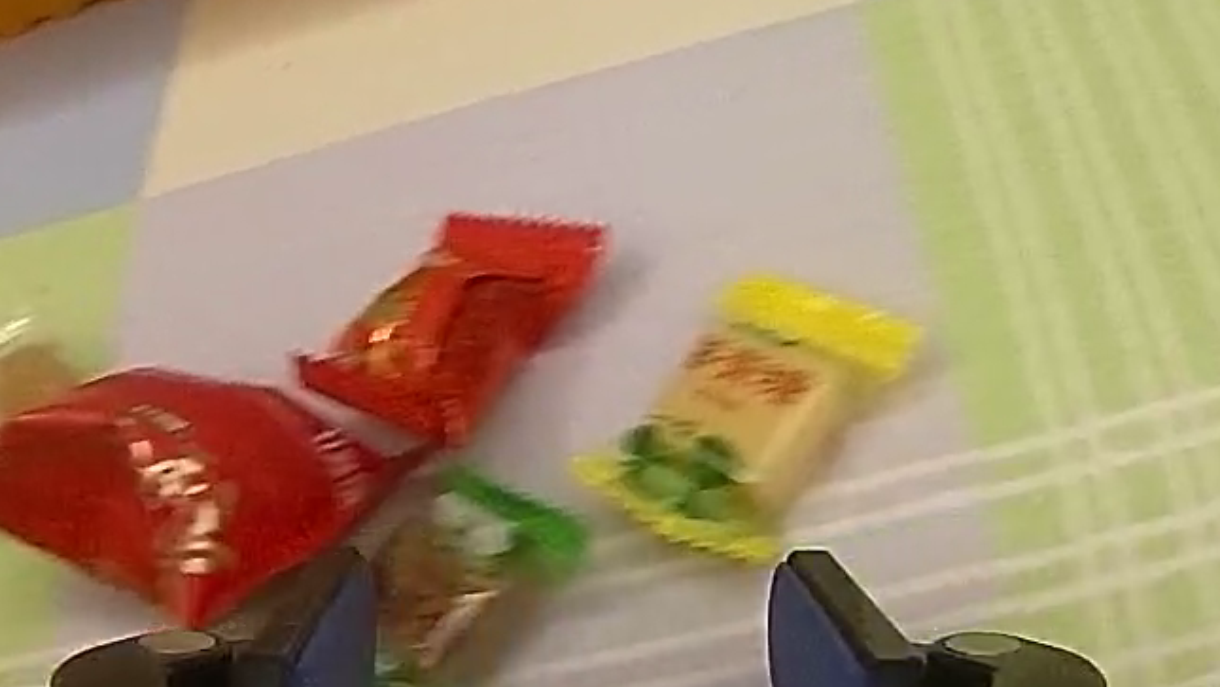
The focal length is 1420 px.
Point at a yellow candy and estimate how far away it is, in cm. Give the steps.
Pixel: (753, 413)
Endpoints: (682, 360), (829, 464)
Apparent span = sqrt((829 - 682)^2 + (464 - 360)^2) = 180 px
Real span: about 2.6 cm
Distance = focal length * real span / apparent span = 1420 * 2.6 / 180 = 20.5 cm
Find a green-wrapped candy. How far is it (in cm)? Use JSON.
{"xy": [470, 602], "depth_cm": 18.4}
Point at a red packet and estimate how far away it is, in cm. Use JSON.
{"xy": [176, 470], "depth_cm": 18.6}
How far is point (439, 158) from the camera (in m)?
0.26
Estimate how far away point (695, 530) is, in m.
0.19
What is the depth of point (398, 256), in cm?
25.0
